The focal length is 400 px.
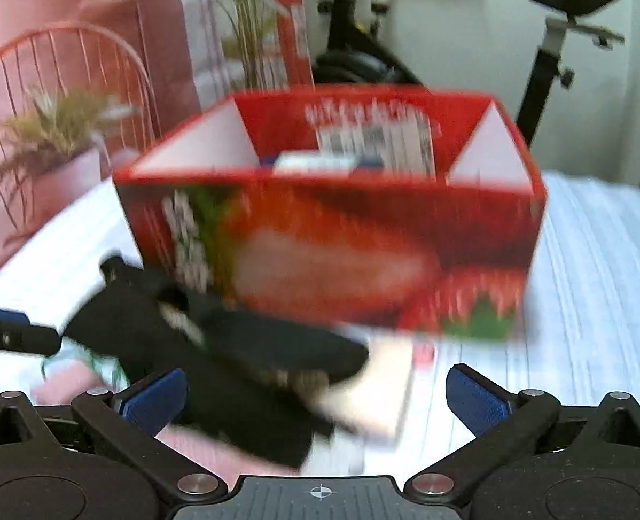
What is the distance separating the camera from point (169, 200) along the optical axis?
27.2 centimetres

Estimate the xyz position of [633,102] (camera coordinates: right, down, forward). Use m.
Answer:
(0.861, -0.441, 0.780)

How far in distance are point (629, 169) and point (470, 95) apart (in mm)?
785

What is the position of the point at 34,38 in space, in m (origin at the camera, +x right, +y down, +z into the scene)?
(-0.459, -0.365, 0.448)

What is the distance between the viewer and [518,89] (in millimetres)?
1063

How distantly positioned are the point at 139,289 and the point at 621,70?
1313mm

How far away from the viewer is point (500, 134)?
310 millimetres

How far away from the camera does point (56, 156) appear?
56.3 cm

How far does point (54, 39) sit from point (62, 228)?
32.9cm

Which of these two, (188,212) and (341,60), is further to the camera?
(341,60)

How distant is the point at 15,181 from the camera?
50.9 centimetres

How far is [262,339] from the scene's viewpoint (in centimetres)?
22.9

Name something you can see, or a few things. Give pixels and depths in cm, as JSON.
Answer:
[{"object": "box", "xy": [335, 231], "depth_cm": 25.0}, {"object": "panda", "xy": [250, 359], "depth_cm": 21.4}]

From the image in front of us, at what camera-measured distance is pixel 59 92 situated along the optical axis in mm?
526

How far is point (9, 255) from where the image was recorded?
21.06 inches

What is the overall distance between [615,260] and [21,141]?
83.2 centimetres

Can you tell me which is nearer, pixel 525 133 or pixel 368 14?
pixel 525 133

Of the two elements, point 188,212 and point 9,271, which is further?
point 9,271
